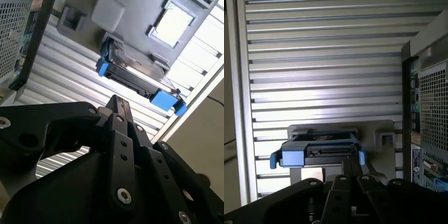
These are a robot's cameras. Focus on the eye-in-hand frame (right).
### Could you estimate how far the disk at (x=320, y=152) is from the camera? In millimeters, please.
229 millimeters.

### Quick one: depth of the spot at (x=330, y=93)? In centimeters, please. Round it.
38 centimeters.

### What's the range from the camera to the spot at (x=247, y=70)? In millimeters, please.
379 millimeters.

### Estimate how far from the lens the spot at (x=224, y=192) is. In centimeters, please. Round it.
118 centimeters.

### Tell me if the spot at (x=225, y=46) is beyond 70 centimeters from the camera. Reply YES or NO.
YES.

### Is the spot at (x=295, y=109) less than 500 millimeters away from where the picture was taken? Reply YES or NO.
YES.

